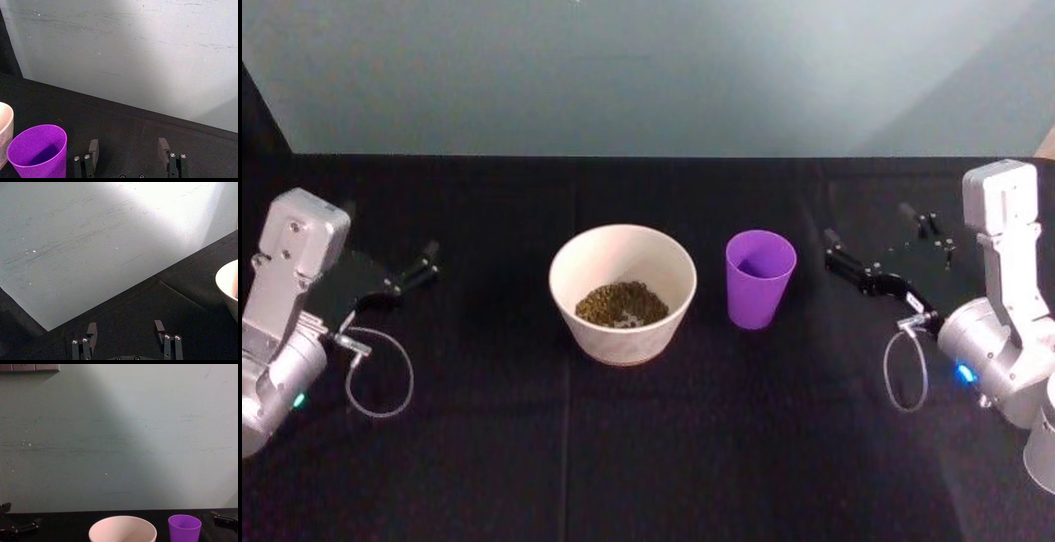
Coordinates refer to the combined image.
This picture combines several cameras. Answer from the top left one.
Distance of the spot at column 22, row 41 from the lens? 83.4 cm
How much distance separates the camera from the cup located at column 37, row 152? 21.2 cm
depth of the spot at column 32, row 104 38.3 cm
From where the camera stands, is the spot at column 53, row 50 or the spot at column 185, row 83 closer? the spot at column 185, row 83
